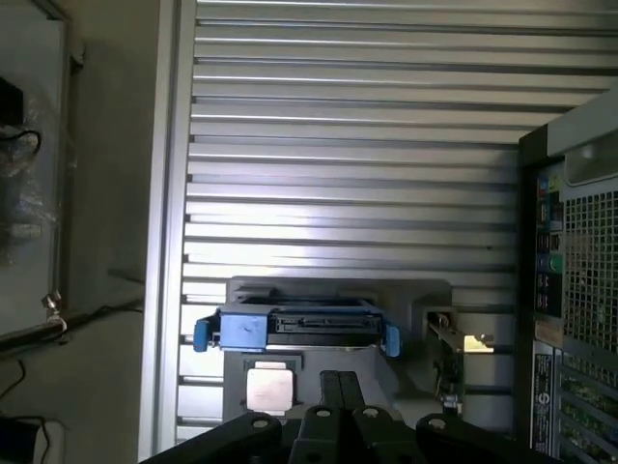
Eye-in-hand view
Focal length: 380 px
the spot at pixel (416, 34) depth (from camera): 38 cm
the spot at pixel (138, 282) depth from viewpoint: 123 cm
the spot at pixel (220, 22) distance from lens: 39 cm
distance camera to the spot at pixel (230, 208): 38 cm
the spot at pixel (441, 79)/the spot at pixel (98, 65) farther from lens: the spot at pixel (98, 65)
